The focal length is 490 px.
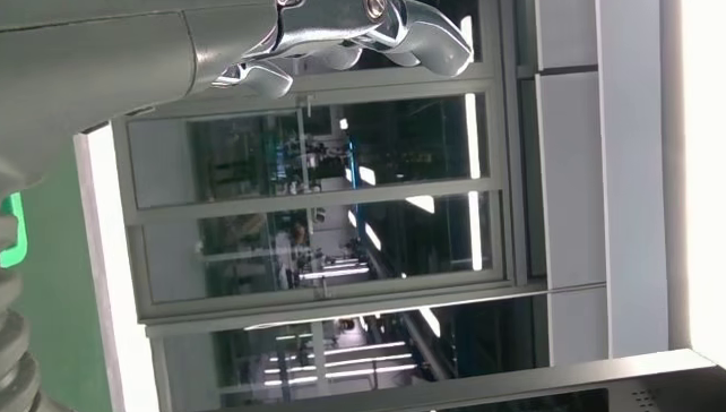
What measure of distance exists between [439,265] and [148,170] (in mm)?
1676

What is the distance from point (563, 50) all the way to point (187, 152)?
1.999 meters

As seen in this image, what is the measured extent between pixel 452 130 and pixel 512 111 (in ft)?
1.068

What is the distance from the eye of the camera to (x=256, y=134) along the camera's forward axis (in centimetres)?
260.4

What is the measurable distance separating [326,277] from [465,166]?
985 millimetres

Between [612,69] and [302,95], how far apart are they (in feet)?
4.923

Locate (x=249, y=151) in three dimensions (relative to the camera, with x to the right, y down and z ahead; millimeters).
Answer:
(-620, -298, 2615)

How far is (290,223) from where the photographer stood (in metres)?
2.686

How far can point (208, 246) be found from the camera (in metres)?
2.663

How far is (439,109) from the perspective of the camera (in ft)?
8.691

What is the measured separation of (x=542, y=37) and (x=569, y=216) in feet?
2.943

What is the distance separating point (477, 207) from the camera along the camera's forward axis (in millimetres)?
2703

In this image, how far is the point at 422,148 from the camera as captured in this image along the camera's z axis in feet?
8.777

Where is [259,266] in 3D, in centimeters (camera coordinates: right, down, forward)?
(-57.9, 33.6, 270.4)

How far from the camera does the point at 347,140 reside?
104.02 inches

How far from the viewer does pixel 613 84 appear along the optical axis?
2269 mm

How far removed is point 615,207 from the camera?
7.615ft

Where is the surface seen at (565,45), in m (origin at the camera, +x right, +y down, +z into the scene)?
(0.993, -0.786, 2.397)
